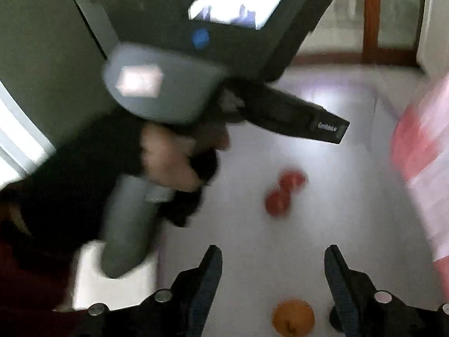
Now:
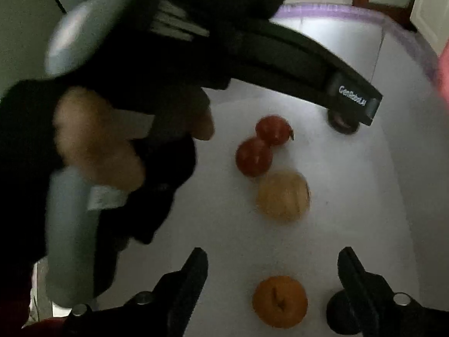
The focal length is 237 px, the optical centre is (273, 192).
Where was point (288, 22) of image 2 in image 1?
[308, 87]
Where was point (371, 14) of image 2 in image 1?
[369, 78]
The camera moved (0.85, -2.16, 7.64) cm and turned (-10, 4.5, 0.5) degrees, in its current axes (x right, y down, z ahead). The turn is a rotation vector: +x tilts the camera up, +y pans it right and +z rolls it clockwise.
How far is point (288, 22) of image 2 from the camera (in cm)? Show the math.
In image 1: (308, 87)
Lens distortion: too large to triangulate
Depth by eye ≈ 18.6 cm
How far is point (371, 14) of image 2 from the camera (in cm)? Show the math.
In image 1: (369, 78)
Lens distortion: too large to triangulate
Depth by eye ≈ 16.3 cm
